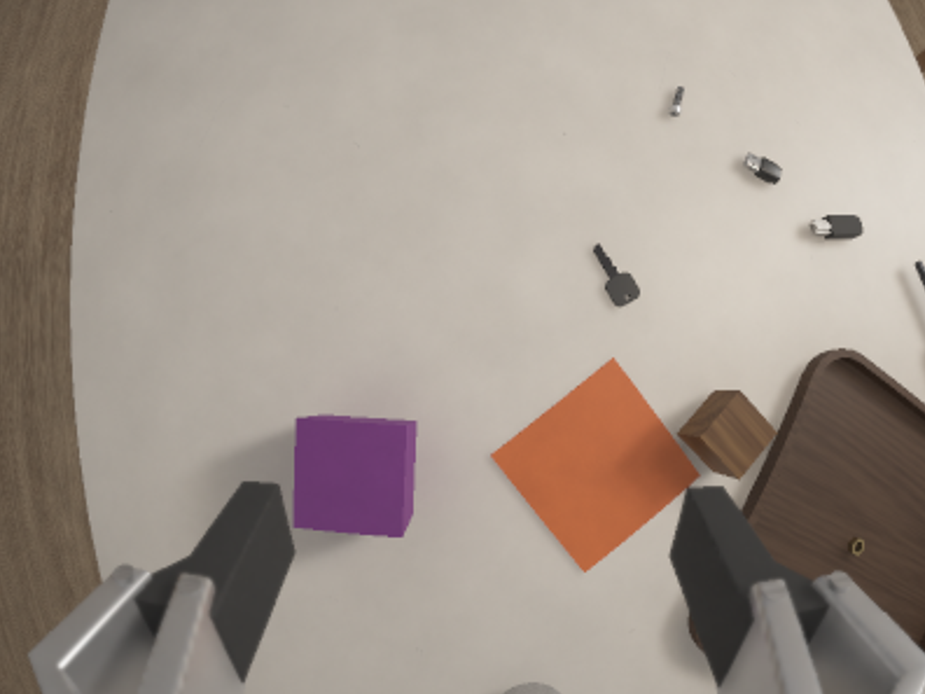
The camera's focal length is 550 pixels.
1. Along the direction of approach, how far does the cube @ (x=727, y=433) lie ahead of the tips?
Looks like 7.1 inches.
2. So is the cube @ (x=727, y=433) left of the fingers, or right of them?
Easy: right.
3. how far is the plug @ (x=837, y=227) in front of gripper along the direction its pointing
That'd be 11.0 inches.
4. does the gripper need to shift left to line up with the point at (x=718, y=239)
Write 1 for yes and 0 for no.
0
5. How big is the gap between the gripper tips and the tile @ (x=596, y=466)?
That's about 9.8 inches.
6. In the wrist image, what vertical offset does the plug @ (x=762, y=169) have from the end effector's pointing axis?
Nudge it 2.8 inches up.
